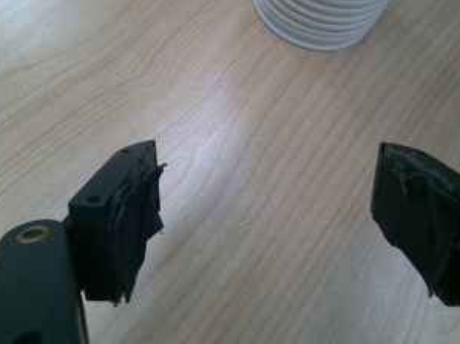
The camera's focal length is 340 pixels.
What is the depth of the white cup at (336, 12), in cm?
17.3
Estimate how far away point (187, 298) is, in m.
0.131
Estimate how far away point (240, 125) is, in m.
0.161
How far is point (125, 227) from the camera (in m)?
0.076
